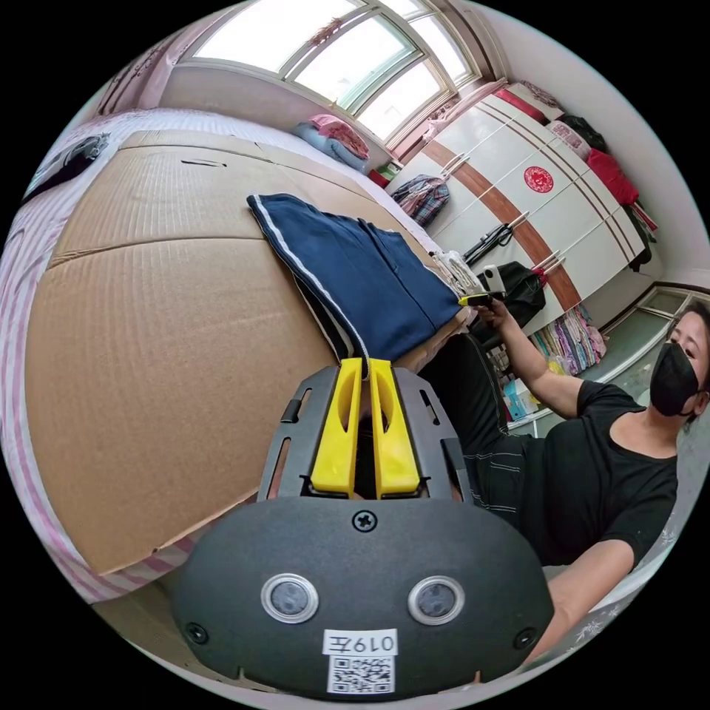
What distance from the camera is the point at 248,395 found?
0.815ft

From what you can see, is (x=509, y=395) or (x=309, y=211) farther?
(x=509, y=395)

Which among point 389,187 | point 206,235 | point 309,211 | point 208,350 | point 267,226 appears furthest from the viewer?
point 389,187

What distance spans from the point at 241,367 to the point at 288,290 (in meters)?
0.192

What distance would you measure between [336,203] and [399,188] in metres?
3.747

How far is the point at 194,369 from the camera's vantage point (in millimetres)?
214

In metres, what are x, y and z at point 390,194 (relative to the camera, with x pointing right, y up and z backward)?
(0.687, 3.515, -3.597)

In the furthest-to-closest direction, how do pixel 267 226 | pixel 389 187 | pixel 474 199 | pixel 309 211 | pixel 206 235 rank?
pixel 389 187 > pixel 474 199 > pixel 309 211 > pixel 267 226 > pixel 206 235

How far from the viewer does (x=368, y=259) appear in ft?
2.131

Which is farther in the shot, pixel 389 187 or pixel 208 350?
pixel 389 187

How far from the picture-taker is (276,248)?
0.387 meters

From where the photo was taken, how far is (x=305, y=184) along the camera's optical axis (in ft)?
2.578

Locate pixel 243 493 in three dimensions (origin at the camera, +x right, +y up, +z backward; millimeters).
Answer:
(-130, -151, -188)

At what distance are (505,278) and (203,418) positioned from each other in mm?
3924

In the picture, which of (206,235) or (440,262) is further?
(440,262)

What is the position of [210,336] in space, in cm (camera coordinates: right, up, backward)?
(-20.3, 3.2, -24.5)

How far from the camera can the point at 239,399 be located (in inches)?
9.36

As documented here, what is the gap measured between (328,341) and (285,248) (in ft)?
0.733

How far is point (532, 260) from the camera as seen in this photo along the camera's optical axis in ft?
8.509

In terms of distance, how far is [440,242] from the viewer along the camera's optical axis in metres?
3.472

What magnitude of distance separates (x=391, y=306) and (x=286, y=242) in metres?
0.333

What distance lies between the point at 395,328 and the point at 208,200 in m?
0.602

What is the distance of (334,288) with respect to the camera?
441 mm
